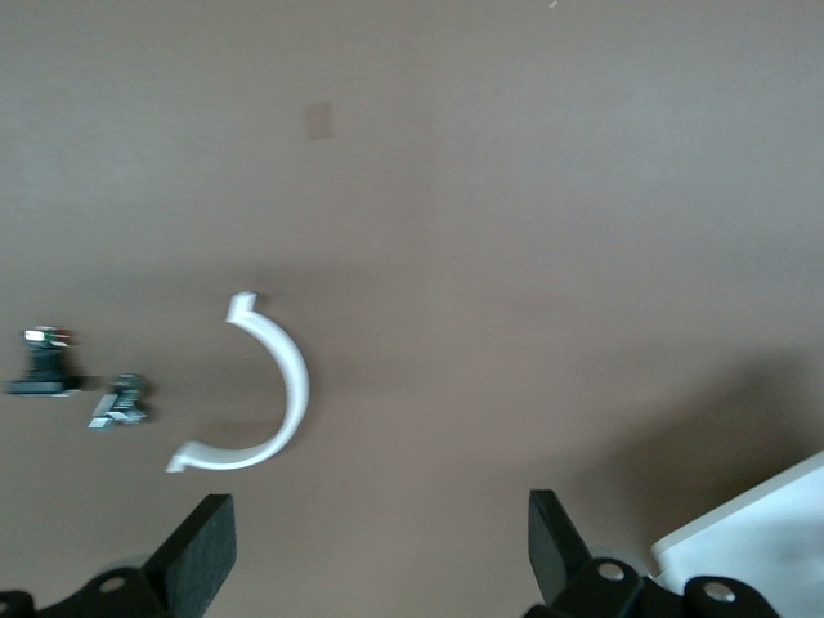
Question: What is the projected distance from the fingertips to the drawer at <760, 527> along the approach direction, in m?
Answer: roughly 0.179m

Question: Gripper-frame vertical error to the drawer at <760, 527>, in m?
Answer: 0.105m down

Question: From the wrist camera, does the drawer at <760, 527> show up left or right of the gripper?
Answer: right

